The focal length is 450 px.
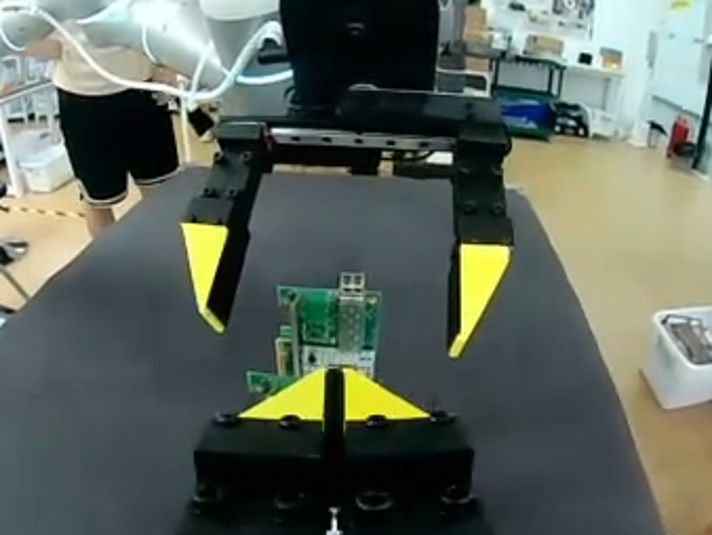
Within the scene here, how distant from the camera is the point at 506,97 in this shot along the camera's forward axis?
3553mm

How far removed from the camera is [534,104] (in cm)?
348.6

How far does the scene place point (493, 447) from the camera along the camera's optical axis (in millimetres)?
332

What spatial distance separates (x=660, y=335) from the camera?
4.001 feet

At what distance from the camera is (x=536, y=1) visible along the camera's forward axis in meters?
3.327

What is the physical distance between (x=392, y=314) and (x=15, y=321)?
18.26 inches

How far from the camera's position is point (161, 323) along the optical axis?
459 mm

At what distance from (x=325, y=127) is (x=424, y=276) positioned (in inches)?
14.62

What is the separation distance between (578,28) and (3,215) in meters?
5.021

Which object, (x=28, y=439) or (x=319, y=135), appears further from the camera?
(x=28, y=439)

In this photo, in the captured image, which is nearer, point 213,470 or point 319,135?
point 213,470

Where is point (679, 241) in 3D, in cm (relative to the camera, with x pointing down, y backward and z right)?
(-9.2, -206.2, 184.7)

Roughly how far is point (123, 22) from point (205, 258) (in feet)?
1.665

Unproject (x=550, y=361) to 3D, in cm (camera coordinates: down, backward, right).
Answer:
(9.8, -41.1, 19.4)

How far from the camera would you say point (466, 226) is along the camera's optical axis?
0.161 meters

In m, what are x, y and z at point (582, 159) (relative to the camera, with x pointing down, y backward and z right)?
(-0.824, -3.159, 1.813)

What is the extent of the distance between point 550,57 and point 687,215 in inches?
79.60

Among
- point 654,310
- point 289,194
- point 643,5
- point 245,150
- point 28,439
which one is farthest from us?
point 643,5

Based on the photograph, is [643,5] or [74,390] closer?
[74,390]

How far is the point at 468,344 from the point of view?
44.2 cm

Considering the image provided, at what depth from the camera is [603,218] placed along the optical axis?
2.312 meters

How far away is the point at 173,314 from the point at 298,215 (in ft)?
0.906

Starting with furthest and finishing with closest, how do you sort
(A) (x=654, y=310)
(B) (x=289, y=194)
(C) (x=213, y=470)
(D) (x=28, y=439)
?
1. (A) (x=654, y=310)
2. (B) (x=289, y=194)
3. (D) (x=28, y=439)
4. (C) (x=213, y=470)
